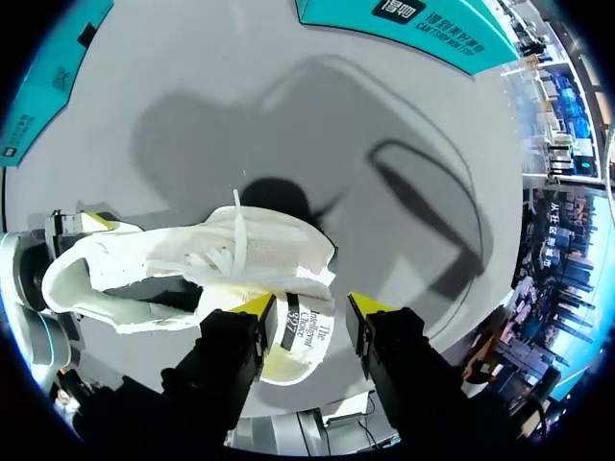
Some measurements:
Prompt: How much farther into the scene does the surface at <401, 181> lie than the surface at <263, 113>?
Response: Around 4.7 cm

Prompt: How far does the camera sit from the surface at <483, 243>?
Response: Around 30.0 cm

Prompt: The surface at <421, 90> or the surface at <328, 247>, which one's closer?
Response: The surface at <328, 247>

Prompt: In this picture, how far from the camera is the surface at <419, 65>?
Response: Around 21.5 cm

Prompt: Let me check the distance from the surface at <263, 113> to the surface at <383, 256>.
Response: Around 21.5 cm

Prompt: Length of the straight line joining the surface at <419, 65> and the surface at <401, 181>?
Response: Around 20.2 cm

Prompt: What is the distance between the camera and the surface at <383, 256>?
Response: Around 24.0 cm

